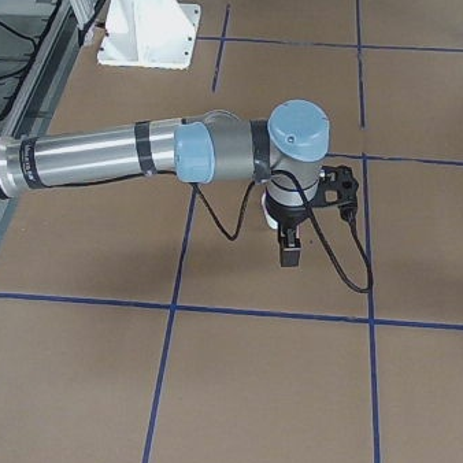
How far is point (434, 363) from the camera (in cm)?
96.1
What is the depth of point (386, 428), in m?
0.899
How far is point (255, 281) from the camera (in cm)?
105.5
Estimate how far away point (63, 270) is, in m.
1.070
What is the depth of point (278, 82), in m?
1.381
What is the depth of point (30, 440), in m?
0.888
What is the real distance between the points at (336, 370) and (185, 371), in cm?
28.4
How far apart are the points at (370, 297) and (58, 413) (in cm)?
62.6
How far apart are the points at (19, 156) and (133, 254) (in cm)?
43.1
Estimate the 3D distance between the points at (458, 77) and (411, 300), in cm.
68.0
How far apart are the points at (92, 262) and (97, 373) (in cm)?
23.3
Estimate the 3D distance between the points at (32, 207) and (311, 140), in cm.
82.0
